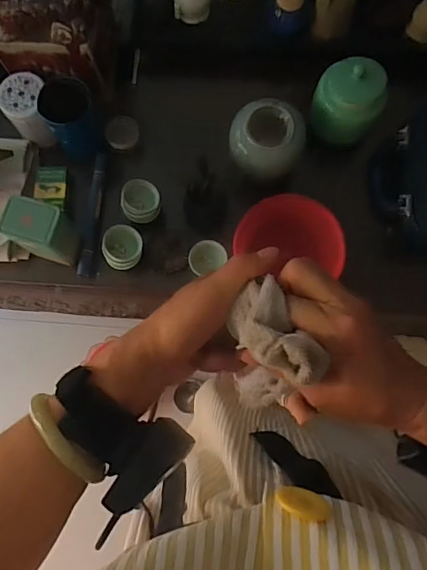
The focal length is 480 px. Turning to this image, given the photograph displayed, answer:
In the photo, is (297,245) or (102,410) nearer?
(102,410)

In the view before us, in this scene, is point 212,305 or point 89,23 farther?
point 89,23

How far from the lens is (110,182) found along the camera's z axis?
0.878 meters

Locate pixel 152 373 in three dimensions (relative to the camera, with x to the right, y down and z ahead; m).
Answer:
(-0.043, 0.062, 0.337)

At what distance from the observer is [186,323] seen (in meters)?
0.326

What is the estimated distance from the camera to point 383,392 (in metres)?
0.296

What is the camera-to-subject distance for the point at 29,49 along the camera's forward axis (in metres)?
0.764

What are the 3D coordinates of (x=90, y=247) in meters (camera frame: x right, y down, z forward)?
(-0.214, -0.065, 0.826)

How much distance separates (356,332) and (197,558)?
158mm

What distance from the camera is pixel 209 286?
0.330 metres

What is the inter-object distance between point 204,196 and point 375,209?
1.172 feet

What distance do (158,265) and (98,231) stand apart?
0.400 ft

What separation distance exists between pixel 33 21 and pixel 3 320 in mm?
976

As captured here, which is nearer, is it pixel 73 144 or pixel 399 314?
pixel 73 144

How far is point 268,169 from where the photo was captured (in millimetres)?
791

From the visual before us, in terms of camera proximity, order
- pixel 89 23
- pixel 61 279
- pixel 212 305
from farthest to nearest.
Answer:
1. pixel 61 279
2. pixel 89 23
3. pixel 212 305

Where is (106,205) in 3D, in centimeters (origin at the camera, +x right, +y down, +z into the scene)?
(-19.7, -14.7, 87.6)

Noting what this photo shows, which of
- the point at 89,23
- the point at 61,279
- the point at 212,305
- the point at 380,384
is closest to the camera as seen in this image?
the point at 380,384

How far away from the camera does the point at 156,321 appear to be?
0.333m

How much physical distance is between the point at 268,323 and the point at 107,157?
654 mm

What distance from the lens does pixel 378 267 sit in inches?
38.04

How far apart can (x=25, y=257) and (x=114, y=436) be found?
1.925ft

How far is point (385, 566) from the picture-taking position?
0.617 ft
